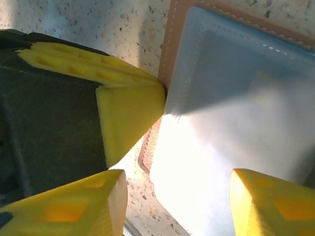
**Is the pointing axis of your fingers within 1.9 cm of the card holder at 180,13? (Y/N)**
N

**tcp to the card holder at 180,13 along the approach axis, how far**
52 mm

